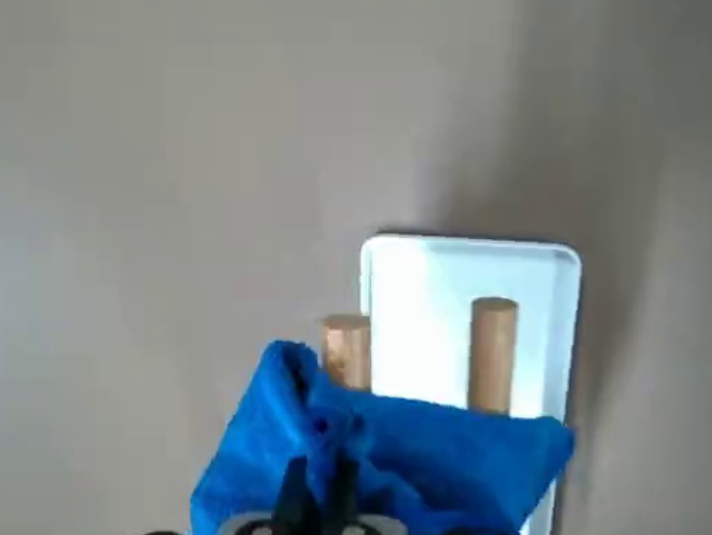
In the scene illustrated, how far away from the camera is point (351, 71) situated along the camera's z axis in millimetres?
274

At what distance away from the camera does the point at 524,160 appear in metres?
0.257

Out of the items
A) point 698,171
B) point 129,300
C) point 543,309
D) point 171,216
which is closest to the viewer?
point 698,171

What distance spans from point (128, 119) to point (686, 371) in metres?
0.318

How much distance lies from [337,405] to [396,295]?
136 millimetres

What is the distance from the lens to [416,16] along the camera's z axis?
0.847 ft

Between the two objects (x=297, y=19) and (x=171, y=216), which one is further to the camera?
(x=171, y=216)

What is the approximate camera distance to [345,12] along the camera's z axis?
0.880ft

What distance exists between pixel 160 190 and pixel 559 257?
22.2 cm

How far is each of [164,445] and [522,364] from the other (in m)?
0.252

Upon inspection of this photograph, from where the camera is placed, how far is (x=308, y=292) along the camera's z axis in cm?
31.2

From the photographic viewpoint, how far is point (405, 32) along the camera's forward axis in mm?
261

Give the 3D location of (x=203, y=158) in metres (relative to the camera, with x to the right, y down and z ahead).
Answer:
(-0.084, -0.059, 0.314)

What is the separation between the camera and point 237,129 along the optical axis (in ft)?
0.992

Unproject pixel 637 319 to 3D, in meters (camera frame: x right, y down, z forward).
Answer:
(0.129, 0.024, 0.256)

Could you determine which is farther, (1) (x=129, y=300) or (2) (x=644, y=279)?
(1) (x=129, y=300)

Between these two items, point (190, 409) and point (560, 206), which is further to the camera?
point (190, 409)

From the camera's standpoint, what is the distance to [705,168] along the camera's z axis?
23.4cm

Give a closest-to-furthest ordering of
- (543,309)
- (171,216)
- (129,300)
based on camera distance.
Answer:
1. (543,309)
2. (171,216)
3. (129,300)

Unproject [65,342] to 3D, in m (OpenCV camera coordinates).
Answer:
(-0.203, 0.053, 0.388)

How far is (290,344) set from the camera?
18.2cm

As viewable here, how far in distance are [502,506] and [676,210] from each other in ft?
0.503

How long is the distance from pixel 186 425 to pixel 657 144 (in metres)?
0.315
